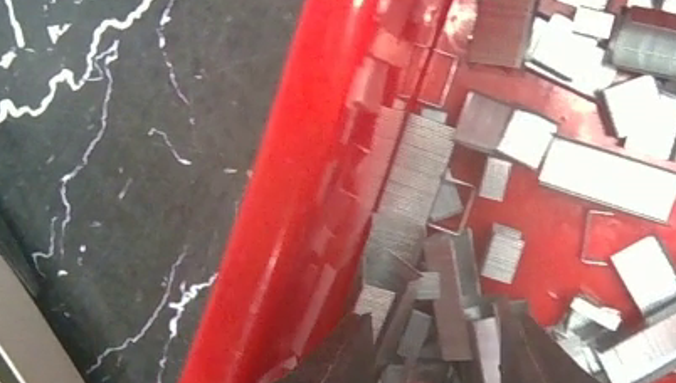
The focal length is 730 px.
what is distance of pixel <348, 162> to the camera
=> ~4.8 in
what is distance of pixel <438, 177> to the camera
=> ~6.7 in
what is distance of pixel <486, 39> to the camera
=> ~6.4 in
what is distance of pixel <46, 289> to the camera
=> ~8.2 in
